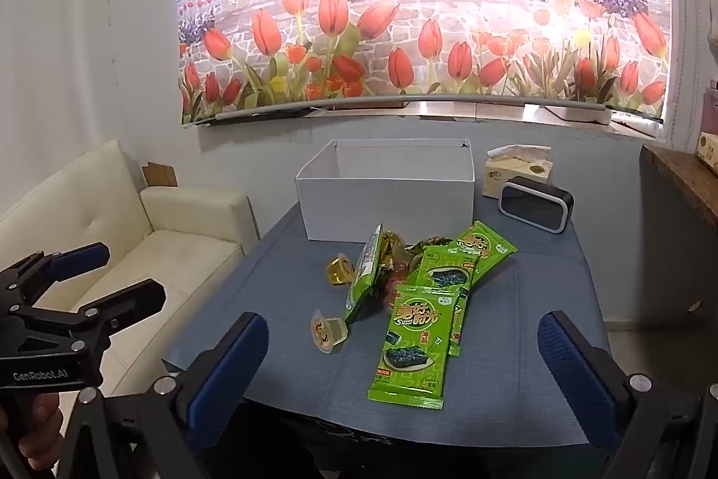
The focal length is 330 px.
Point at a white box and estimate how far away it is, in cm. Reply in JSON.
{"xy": [410, 186], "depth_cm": 48.7}
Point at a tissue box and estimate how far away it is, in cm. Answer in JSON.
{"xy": [501, 169], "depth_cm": 62.9}
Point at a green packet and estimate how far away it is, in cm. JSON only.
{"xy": [410, 369], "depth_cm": 32.4}
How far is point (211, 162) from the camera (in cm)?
103.3
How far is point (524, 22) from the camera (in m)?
0.620
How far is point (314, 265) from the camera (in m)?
0.509
